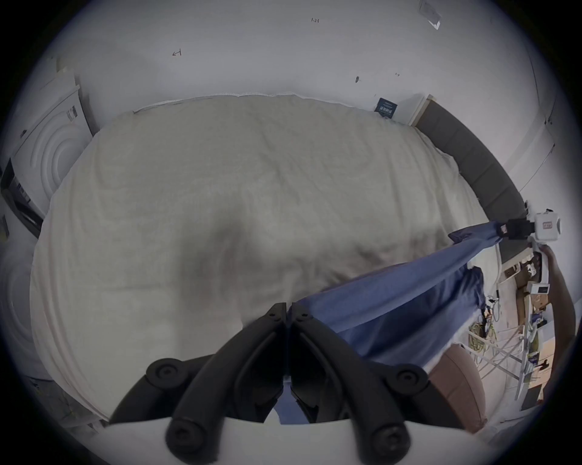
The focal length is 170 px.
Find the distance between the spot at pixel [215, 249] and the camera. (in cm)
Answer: 24.7
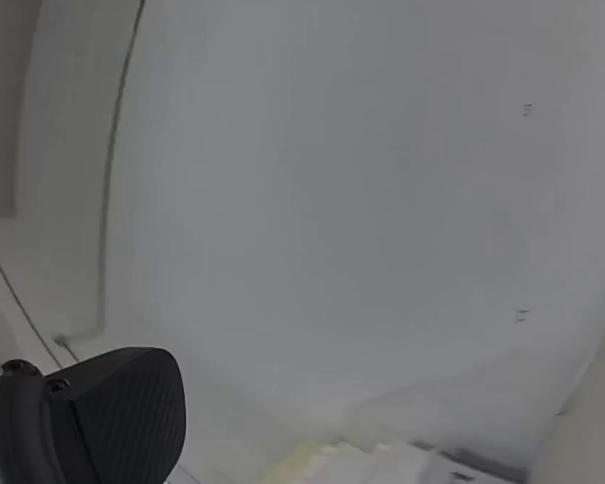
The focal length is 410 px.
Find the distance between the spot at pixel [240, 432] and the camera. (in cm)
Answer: 215.4
